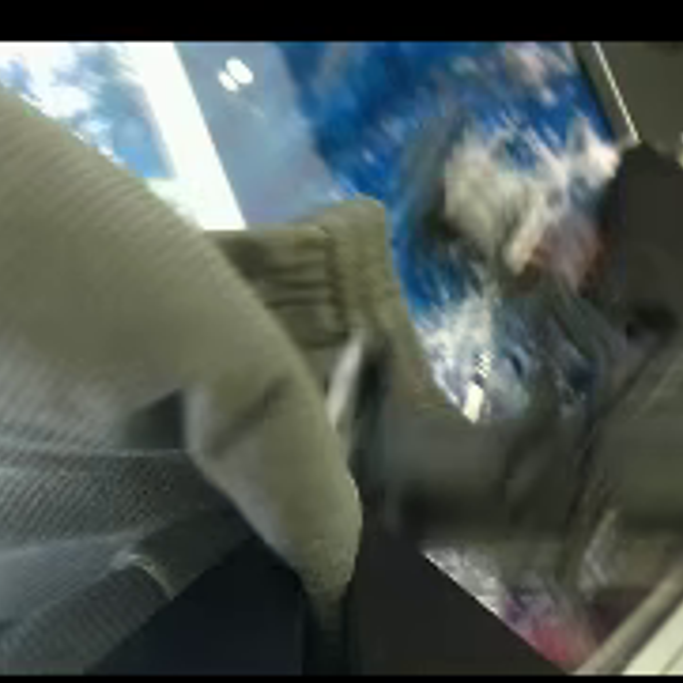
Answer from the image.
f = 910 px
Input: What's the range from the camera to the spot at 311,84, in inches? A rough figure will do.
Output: about 27 inches
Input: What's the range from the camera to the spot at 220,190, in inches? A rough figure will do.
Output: about 23 inches
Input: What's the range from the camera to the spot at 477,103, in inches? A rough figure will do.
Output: about 33 inches
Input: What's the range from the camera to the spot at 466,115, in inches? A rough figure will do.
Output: about 32 inches
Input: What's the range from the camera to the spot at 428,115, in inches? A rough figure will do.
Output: about 31 inches
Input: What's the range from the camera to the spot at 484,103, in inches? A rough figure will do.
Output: about 33 inches
